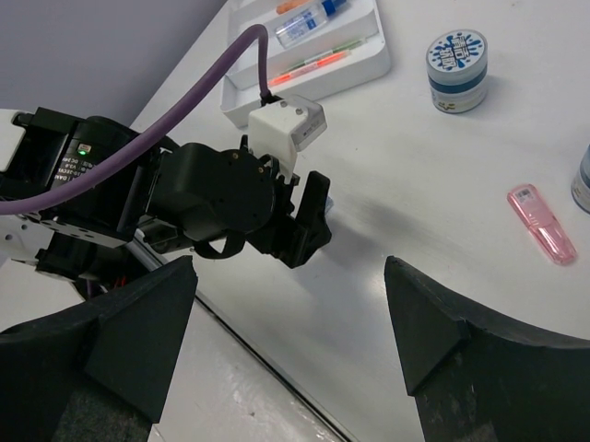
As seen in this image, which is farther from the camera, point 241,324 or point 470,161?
point 241,324

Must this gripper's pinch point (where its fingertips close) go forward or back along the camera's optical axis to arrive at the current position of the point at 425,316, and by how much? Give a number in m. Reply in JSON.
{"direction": "back", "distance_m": 0.050}

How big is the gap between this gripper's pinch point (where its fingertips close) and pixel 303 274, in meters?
0.298

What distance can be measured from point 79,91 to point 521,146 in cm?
75.1

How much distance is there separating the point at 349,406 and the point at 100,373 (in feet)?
1.097

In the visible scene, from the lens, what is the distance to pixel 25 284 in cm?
67.2

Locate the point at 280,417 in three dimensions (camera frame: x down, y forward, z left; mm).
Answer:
(212, 382, 24)

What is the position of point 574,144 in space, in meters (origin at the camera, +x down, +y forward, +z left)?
(-0.077, 0.370, -0.282)

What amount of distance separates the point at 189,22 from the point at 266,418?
0.789 meters

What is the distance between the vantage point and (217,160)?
22.5cm

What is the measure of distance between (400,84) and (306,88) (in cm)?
13.3

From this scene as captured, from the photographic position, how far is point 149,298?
10.6 centimetres

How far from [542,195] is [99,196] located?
39.8cm

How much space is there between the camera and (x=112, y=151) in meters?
0.238

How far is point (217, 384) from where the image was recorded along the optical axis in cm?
42.8

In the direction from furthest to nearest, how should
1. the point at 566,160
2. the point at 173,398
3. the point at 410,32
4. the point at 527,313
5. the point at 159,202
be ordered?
the point at 410,32
the point at 173,398
the point at 566,160
the point at 527,313
the point at 159,202

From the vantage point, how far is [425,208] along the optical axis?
0.412 metres

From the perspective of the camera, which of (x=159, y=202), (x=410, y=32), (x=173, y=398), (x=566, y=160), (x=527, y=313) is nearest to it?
(x=159, y=202)

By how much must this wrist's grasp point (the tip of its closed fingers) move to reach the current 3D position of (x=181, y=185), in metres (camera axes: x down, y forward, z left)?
(-0.038, 0.061, 0.065)

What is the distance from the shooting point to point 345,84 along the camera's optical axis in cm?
52.1

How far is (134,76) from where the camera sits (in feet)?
2.462

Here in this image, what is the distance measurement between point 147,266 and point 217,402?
0.240m

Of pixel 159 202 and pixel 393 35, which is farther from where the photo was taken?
pixel 393 35

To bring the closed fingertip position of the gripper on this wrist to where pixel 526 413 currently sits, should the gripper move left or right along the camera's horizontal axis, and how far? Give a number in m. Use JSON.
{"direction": "right", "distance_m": 0.042}

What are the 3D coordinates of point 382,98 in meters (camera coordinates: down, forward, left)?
(-0.167, 0.499, -0.109)

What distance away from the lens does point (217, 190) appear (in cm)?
22.3

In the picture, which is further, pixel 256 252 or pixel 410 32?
pixel 410 32
